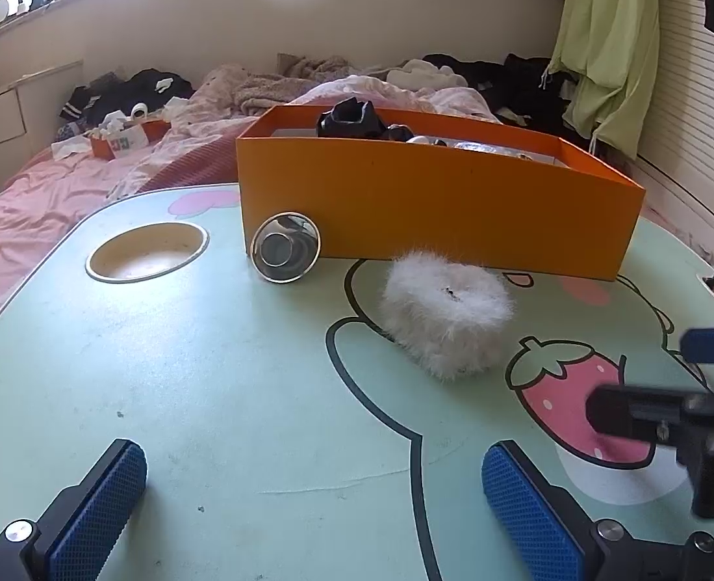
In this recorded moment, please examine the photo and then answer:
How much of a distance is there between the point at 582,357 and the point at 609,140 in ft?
3.274

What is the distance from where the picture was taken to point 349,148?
0.183 meters

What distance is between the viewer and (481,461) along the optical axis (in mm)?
115

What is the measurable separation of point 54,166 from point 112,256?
3.309 ft

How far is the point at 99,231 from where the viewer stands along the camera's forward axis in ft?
0.801

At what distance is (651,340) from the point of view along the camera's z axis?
180 mm

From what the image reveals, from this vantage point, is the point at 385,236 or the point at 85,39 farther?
the point at 85,39

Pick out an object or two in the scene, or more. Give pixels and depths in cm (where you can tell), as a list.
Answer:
- white fluffy ring [448,311]
- orange box [438,207]: 20.2 cm
- clear glass ball [286,246]
- green cartoon table [217,416]: 12.3 cm

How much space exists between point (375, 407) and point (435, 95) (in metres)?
0.830

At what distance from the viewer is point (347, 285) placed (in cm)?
19.6

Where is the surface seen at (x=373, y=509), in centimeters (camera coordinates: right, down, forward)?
(0.6, 6.1, 10.0)

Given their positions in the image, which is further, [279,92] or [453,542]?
[279,92]

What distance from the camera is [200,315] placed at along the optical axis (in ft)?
0.551

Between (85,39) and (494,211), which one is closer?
(494,211)

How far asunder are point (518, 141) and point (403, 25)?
1169 mm

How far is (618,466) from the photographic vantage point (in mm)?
112

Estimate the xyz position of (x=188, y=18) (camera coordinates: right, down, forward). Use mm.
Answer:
(-544, -973, 1070)

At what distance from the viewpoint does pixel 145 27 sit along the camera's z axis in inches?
41.71
